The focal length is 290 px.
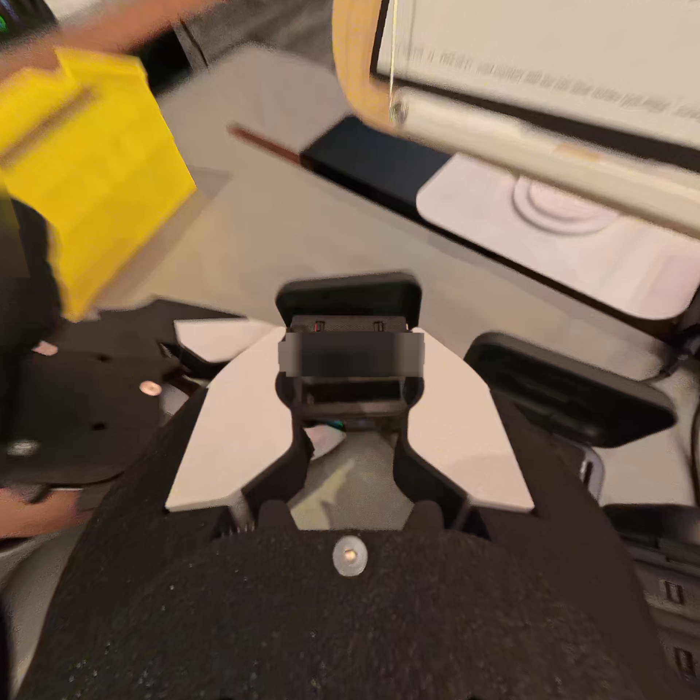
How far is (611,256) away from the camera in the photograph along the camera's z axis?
0.771 feet

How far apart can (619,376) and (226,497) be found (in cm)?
14.0

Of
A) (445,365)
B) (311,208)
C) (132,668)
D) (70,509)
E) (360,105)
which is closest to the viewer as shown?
(132,668)

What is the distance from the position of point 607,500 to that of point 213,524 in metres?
0.214

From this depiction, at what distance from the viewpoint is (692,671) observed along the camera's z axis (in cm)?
10.1

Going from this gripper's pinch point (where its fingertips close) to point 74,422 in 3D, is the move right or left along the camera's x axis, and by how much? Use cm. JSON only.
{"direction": "left", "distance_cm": 10.8}

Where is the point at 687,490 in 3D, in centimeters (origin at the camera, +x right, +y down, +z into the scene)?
(19.2, 8.0, 16.7)

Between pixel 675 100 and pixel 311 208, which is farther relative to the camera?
pixel 311 208

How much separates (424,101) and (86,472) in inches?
9.58

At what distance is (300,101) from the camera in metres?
0.392

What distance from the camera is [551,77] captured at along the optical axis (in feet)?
0.448

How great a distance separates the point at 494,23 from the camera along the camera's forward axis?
0.461 feet

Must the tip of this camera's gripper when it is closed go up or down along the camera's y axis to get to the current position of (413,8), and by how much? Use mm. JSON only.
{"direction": "up", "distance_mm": 173}

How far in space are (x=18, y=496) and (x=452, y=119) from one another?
250 mm

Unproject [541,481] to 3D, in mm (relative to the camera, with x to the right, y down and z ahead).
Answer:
(42, 29, 65)

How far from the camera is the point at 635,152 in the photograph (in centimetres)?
13.1

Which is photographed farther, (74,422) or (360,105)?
(360,105)

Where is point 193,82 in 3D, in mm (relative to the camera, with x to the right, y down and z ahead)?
(-237, -405, 445)

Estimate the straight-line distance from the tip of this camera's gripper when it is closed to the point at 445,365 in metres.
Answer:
0.056

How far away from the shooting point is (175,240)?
0.998 ft

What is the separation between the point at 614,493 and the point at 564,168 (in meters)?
0.179

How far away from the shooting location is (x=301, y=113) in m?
0.378

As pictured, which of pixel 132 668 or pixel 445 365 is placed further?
pixel 445 365

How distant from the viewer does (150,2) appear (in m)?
0.371

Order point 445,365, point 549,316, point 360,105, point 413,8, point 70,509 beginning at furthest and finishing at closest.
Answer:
point 549,316 → point 360,105 → point 413,8 → point 70,509 → point 445,365

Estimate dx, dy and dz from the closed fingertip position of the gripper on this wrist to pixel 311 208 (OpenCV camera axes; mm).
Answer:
(-39, -137, 158)

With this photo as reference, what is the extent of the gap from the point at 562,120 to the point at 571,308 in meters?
0.132
